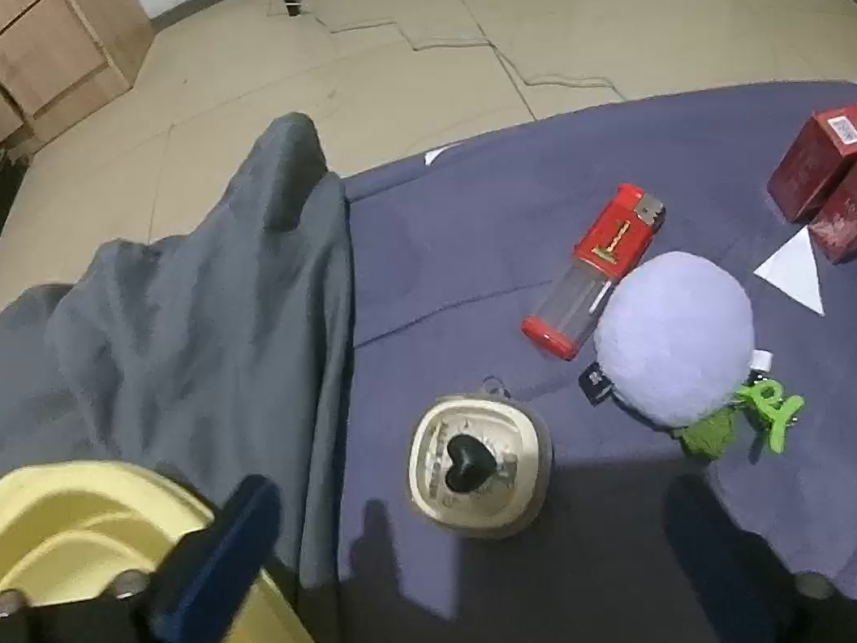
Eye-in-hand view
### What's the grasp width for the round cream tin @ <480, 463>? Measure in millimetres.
44 mm

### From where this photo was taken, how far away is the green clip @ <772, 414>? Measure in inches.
5.7 in

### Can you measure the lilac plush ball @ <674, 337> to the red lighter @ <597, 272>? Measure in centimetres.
4.9 cm

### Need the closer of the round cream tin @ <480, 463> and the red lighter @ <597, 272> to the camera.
the round cream tin

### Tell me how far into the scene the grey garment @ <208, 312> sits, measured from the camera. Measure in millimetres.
186 mm

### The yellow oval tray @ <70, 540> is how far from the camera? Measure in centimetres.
14.3 cm

